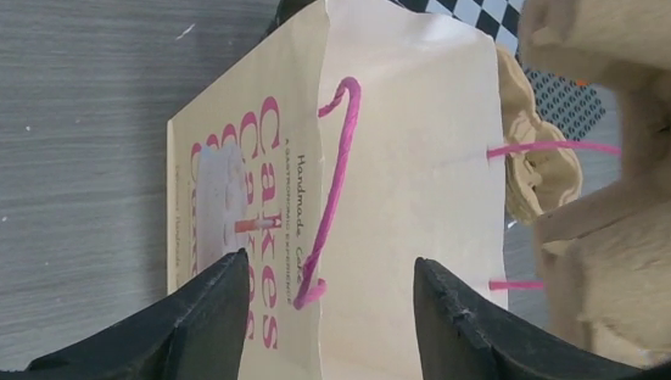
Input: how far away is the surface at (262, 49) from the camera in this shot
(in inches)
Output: About 11 inches.
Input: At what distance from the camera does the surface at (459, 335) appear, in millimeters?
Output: Roughly 89 millimeters.
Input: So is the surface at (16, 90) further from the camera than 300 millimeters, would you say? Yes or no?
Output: yes
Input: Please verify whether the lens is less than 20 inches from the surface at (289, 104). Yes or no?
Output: yes
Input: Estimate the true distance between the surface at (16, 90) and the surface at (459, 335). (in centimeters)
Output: Close to 44 centimeters.
